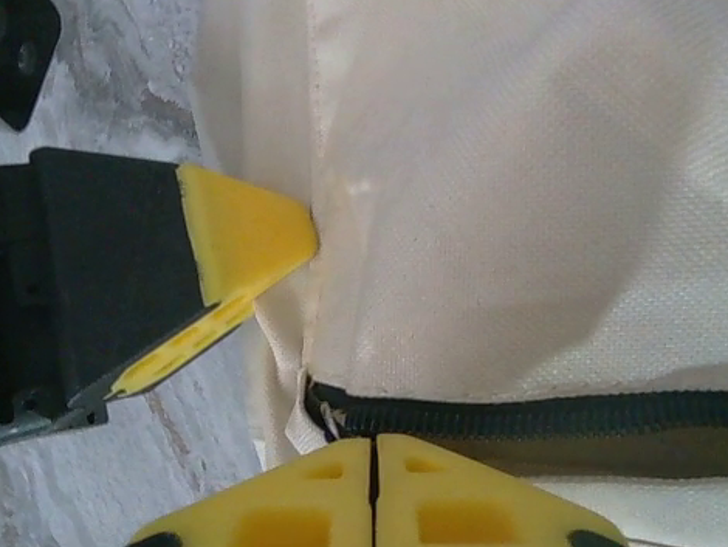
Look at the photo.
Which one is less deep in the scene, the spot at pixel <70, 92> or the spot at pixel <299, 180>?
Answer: spot at pixel <299, 180>
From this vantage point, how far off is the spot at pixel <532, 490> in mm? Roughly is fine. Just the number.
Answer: 74
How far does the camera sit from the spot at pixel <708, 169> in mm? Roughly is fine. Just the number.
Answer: 103
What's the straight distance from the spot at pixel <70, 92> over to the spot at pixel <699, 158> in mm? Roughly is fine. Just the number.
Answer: 335
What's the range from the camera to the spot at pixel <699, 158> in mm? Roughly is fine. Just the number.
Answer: 104
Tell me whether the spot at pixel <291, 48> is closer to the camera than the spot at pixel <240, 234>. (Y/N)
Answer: N
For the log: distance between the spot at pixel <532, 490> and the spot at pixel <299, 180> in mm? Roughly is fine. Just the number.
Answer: 112
